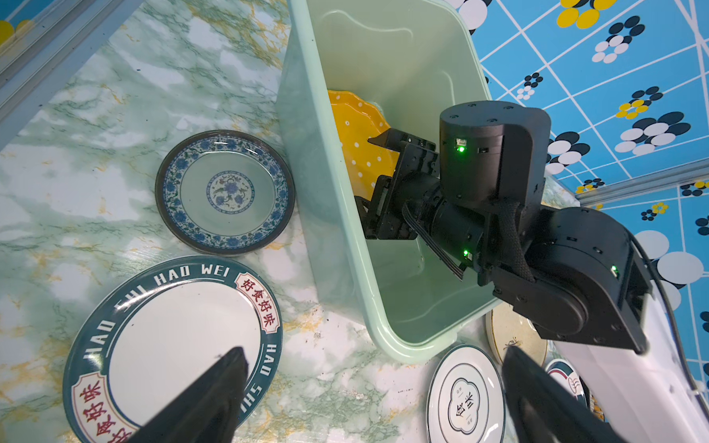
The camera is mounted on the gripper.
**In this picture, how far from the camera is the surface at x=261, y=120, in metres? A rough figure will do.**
~0.39 m

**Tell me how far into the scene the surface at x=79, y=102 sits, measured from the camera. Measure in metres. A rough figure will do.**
~0.30 m

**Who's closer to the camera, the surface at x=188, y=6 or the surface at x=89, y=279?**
The surface at x=89, y=279

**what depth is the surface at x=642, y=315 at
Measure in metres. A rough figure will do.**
~0.15 m

